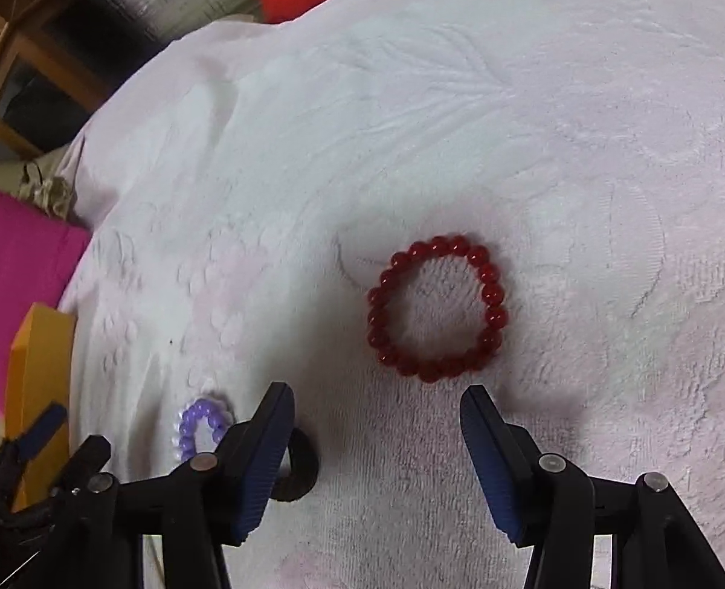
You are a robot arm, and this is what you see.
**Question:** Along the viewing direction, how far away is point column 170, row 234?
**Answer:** about 0.294 metres

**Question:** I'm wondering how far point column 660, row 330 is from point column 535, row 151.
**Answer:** about 0.100 metres

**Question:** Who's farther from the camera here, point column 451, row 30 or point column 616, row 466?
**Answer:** point column 451, row 30

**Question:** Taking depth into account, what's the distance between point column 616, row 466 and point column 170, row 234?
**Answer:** about 0.344 metres

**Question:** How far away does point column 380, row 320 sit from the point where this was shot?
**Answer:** about 0.159 metres

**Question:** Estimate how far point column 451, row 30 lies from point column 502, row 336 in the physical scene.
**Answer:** about 0.239 metres

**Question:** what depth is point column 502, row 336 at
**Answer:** about 0.136 metres

